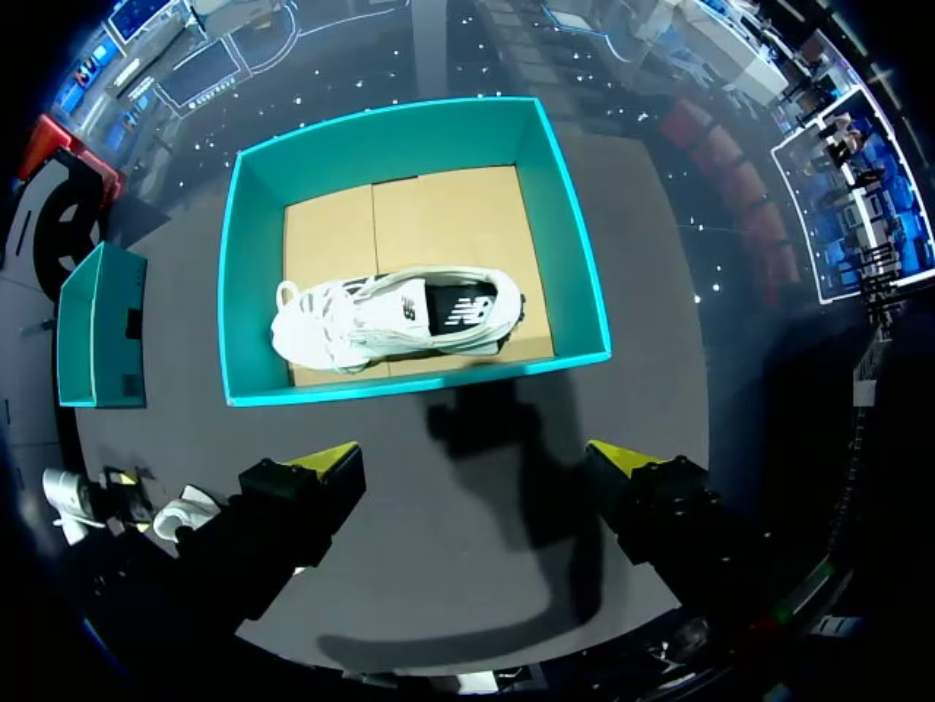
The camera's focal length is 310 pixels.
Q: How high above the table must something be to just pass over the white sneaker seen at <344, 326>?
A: It reaches 0.124 m.
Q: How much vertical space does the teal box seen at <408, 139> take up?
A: Its top is 0.136 m up.
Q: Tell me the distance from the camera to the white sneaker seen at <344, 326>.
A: That's 0.283 m.
